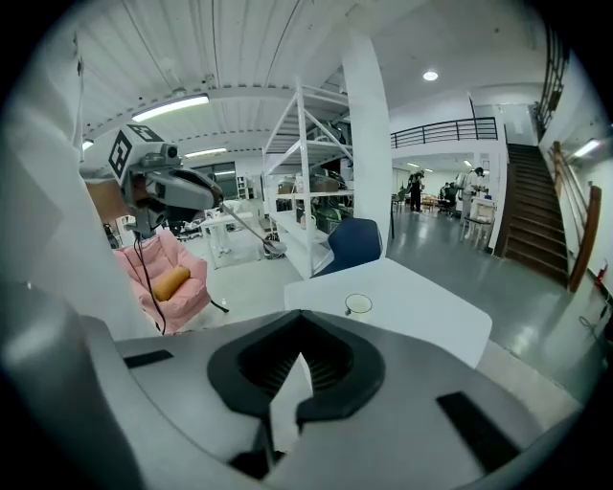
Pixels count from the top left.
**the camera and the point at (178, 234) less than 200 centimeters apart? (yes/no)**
no

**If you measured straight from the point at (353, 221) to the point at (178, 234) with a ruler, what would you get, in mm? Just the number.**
5514

